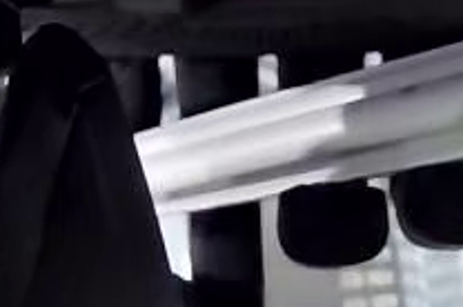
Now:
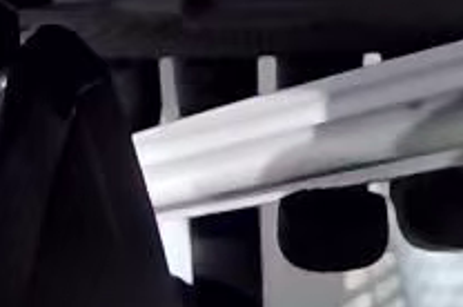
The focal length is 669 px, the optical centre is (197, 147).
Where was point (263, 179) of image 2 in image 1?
moved
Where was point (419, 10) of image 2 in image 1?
on the gripper
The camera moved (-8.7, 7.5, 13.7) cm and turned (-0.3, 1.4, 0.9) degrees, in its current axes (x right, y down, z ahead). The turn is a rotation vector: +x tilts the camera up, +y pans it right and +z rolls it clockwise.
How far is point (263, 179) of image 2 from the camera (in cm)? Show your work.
In image 1: it moved, so can't triangulate
Depth by eye ≈ 10.7 cm
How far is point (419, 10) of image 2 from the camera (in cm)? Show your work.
In image 1: it moves with the camera, so can't triangulate
Depth by eye ≈ 7.6 cm
